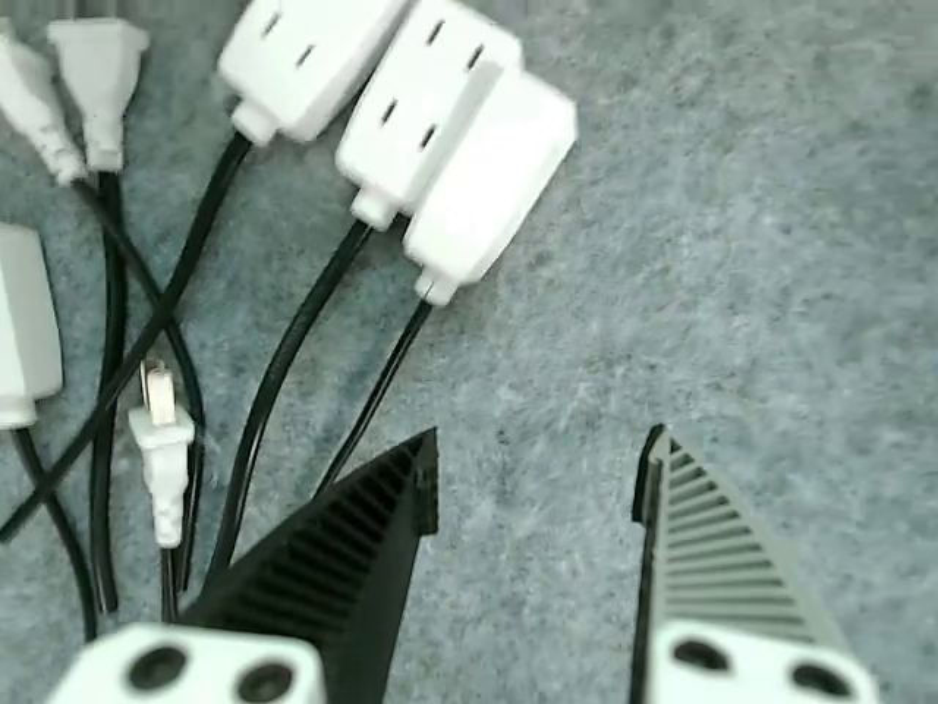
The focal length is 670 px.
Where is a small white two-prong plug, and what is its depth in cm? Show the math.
Pixel: (161, 424)
Endpoints: (147, 361), (183, 518)
Apparent span = √((183 - 147)² + (518 - 361)²) = 161 px
Real span ≈ 4.5 cm
Depth = focal length · real span / apparent span = 670 · 4.5 / 161 = 18.7 cm
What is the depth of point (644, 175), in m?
0.175
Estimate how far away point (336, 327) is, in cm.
18.7
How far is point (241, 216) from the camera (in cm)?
18.9
